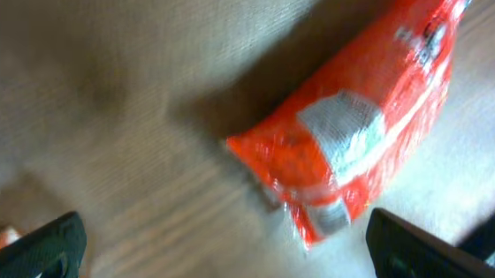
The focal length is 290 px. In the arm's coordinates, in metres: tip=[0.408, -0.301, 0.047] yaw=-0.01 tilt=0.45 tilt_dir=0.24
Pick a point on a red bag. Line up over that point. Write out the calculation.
Red bag: at (324, 153)
Going straight down, the gripper lands at: (179, 158)
Offset right in the picture ≈ 0.052 m
Offset up in the picture ≈ 0.012 m
Picture right, in the arm's axes = (cos(yaw), sin(yaw)) = (cos(-0.01), sin(-0.01)) = (1.000, -0.010)
Picture up, in the arm's axes = (-sin(yaw), cos(yaw)) = (0.010, 1.000)
Move = offset right * picture right + offset up * picture up = 0.052 * (1.000, -0.010) + 0.012 * (0.010, 1.000) = (0.052, 0.011) m
Target = tip + move = (0.408, -0.301) + (0.052, 0.011) = (0.460, -0.290) m
Distance to move = sqrt(0.052^2 + 0.011^2) = 0.053 m
Lined up before moving (within 0.02 m)? 0.053 >= 0.02, so no
